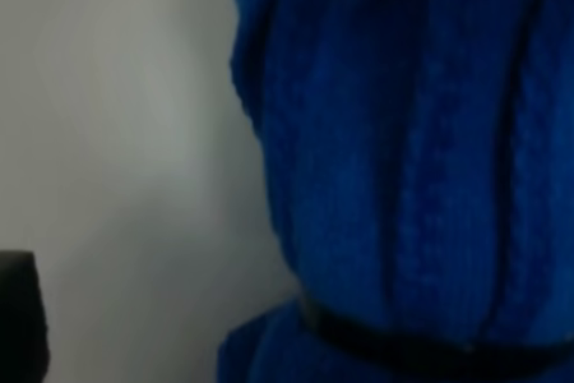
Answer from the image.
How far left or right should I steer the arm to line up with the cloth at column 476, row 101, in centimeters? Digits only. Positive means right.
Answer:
1.1
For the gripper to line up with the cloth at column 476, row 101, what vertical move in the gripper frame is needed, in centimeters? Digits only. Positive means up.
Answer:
4.2
